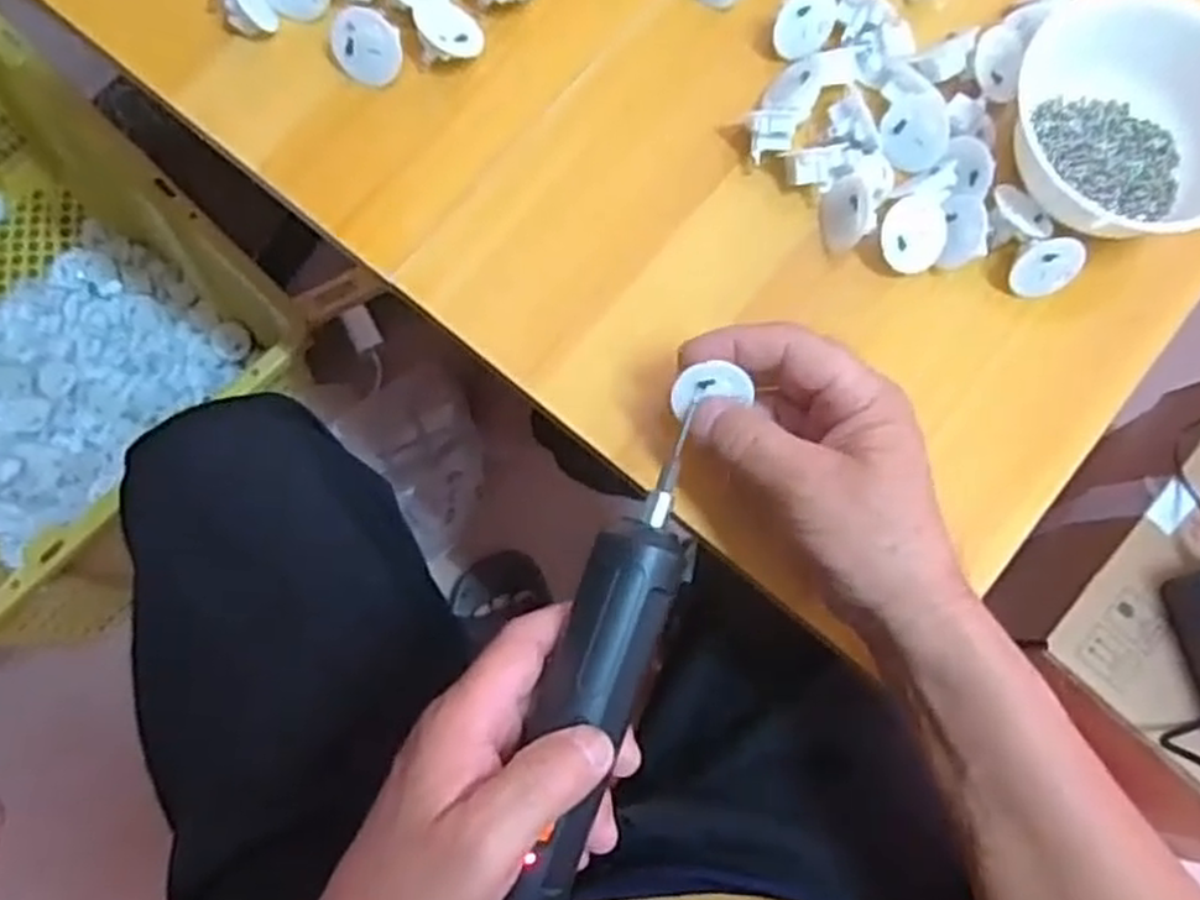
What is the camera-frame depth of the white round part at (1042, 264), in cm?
43.4
